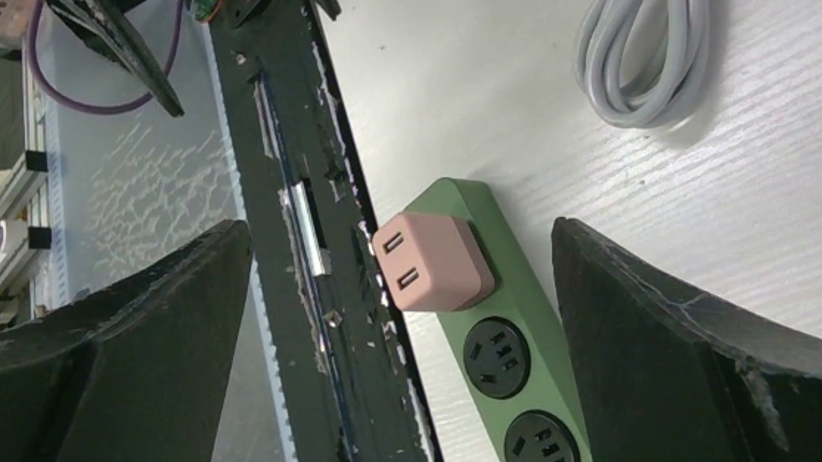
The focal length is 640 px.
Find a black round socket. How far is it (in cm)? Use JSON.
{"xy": [496, 347], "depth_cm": 29.2}
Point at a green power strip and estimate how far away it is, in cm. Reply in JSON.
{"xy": [461, 200], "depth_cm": 31.9}
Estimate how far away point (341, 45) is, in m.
0.45
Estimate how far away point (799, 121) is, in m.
0.25
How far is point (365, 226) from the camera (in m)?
0.41
